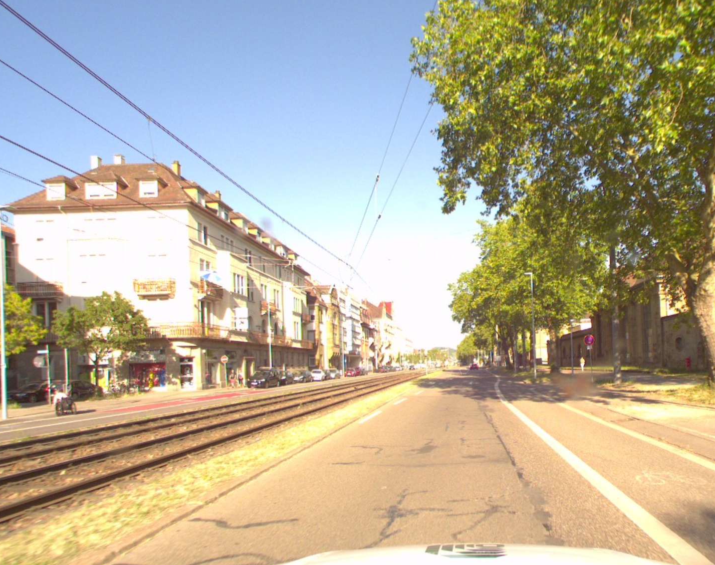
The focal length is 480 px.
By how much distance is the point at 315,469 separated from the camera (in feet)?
23.2

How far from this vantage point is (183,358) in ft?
146

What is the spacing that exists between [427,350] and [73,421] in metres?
45.1

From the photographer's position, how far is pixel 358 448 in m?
8.69

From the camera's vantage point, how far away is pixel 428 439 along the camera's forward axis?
948 centimetres

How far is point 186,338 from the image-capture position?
143ft

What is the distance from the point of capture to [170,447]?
425 inches

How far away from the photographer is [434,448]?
27.5ft

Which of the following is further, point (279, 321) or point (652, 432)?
point (279, 321)

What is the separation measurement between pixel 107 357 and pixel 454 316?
4750cm

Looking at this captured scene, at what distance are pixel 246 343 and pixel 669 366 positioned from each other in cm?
4117

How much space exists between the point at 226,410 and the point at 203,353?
26068 millimetres

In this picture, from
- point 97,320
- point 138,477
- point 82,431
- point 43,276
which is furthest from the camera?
point 43,276

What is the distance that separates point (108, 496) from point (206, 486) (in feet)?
3.32

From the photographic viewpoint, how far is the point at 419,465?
6851mm

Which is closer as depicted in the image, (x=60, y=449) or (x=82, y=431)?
(x=60, y=449)

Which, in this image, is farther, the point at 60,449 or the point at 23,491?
the point at 60,449

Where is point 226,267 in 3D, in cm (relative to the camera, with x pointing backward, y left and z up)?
(-5002, 1160, 110)

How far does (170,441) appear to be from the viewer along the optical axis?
37.9 ft

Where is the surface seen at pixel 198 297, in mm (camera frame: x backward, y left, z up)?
(-45590, 12940, -1563)

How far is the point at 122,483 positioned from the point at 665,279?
24199mm

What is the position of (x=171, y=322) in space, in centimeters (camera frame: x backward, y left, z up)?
(-4426, 1477, -359)

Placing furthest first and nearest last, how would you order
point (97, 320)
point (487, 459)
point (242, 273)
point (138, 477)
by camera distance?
1. point (242, 273)
2. point (97, 320)
3. point (138, 477)
4. point (487, 459)
